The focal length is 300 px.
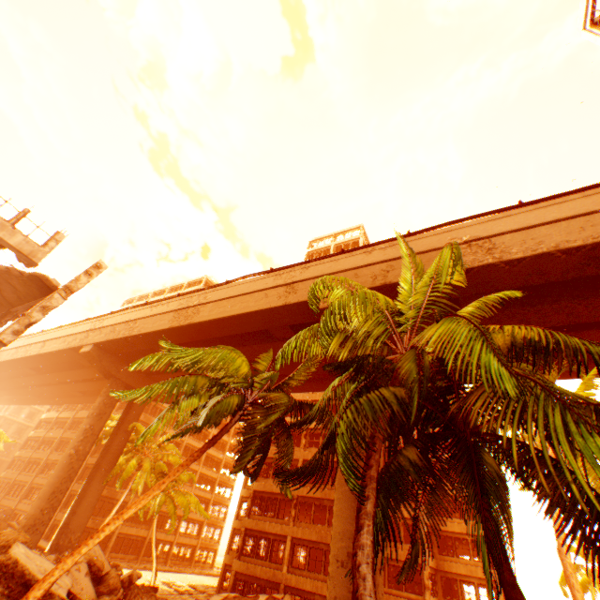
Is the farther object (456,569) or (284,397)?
(456,569)

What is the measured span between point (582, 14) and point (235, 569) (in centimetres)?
4500

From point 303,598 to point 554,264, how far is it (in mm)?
28090

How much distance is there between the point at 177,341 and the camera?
24094 millimetres

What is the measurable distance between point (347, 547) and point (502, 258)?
45.8 feet

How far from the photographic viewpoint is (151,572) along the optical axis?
3316 cm

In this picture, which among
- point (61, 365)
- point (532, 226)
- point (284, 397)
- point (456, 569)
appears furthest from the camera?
point (61, 365)

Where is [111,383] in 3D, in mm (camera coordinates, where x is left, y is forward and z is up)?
(17749, 28188, -7884)

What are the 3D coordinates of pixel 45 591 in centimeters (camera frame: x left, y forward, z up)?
(763, 899, -873)

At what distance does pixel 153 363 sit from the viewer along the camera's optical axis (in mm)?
10344

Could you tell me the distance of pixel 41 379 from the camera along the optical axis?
37688 millimetres

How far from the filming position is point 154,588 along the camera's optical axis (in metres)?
22.7

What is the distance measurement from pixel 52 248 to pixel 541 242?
22.5 m

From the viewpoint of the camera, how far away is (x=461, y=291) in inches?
591

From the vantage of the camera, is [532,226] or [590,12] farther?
[590,12]

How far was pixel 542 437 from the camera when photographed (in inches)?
144

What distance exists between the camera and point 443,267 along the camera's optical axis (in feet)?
17.3

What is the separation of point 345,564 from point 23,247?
1923 centimetres

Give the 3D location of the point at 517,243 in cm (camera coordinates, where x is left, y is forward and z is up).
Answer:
(-968, 1338, 253)

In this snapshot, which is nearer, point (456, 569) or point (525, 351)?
point (525, 351)

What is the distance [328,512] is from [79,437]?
22.0 metres

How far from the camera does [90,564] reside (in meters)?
15.1

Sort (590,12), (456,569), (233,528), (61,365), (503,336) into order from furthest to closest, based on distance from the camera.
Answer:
(61,365)
(233,528)
(456,569)
(590,12)
(503,336)
